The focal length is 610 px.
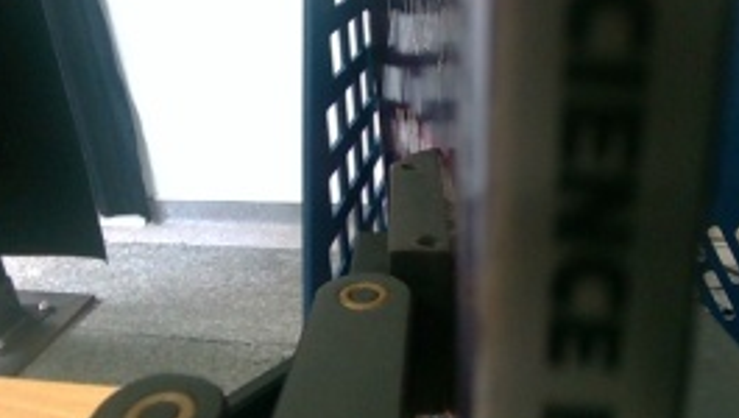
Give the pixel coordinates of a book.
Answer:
(609, 165)

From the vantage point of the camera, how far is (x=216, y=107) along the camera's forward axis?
1800 mm

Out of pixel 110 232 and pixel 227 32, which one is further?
pixel 110 232

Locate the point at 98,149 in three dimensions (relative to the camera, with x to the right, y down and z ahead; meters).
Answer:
(-0.783, -0.179, 1.822)

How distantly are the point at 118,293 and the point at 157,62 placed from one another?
653 millimetres

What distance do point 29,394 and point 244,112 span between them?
1.457 meters

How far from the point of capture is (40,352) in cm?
143.4

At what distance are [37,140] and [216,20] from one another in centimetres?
58.0

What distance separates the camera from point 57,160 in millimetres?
1357

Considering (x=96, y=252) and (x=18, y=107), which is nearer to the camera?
(x=18, y=107)

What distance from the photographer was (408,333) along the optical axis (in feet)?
0.224

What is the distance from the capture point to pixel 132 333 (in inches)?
58.63

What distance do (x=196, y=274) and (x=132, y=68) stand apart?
0.631 meters

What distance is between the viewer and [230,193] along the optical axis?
1.931 m

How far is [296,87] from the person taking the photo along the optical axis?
1.731 meters

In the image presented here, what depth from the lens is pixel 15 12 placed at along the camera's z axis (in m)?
1.214

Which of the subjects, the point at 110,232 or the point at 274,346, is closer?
the point at 274,346

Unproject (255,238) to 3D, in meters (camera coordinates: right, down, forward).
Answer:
(-0.333, 0.083, 1.842)
